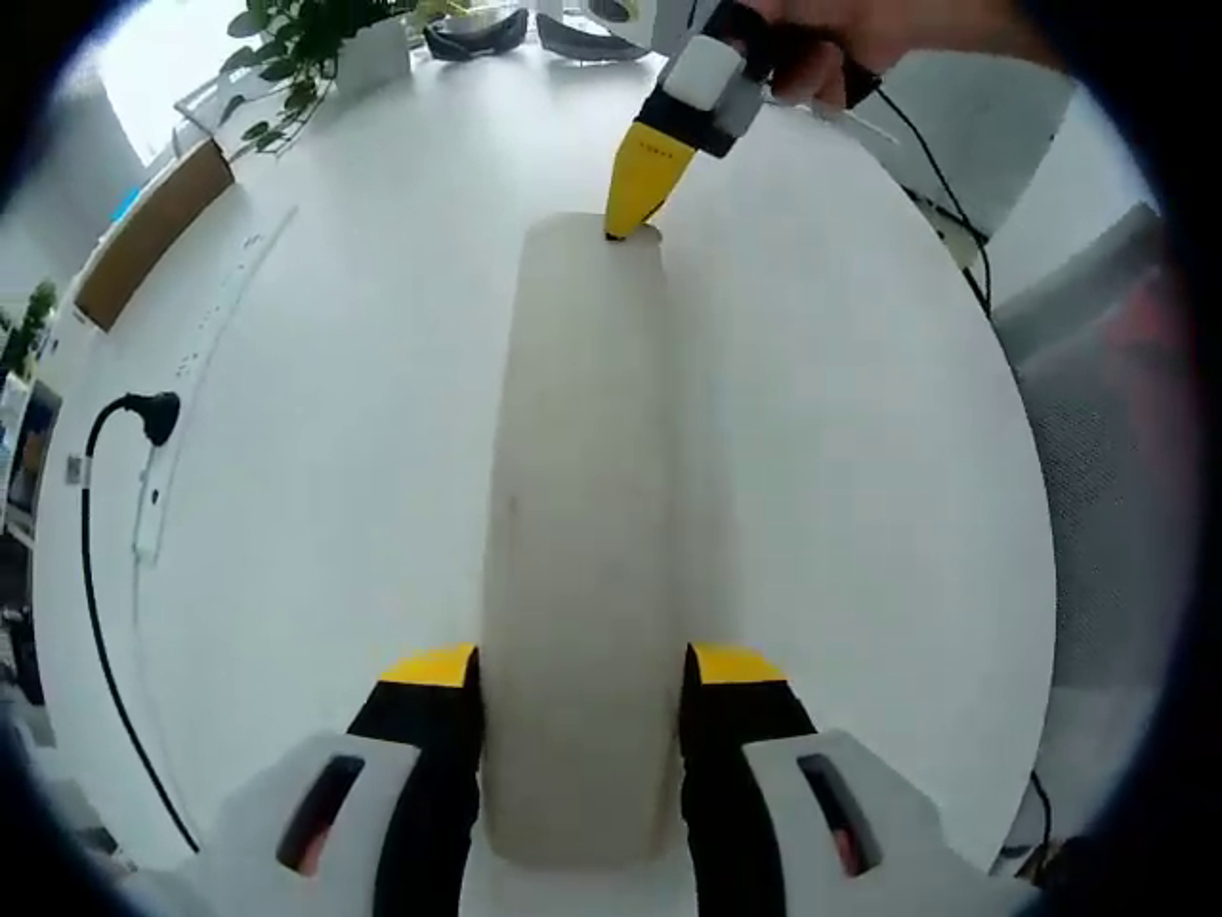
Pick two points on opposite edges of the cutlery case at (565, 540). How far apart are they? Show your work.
Physical size ≈ 5.2 cm
Edge pixels: (487, 540), (678, 540)
Apparent size = 678 − 487 = 191 px
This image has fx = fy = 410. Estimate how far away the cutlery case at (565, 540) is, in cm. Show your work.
Distance = focal length × physical size / apparent size = 410 × 5.2 / 191 = 11.2 cm
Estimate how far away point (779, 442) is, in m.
0.149
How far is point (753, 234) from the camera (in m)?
0.195
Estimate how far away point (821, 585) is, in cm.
13.0
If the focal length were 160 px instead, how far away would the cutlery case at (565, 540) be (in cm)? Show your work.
Distance = focal length × physical size / apparent size = 160 × 5.2 / 191 = 4.4 cm
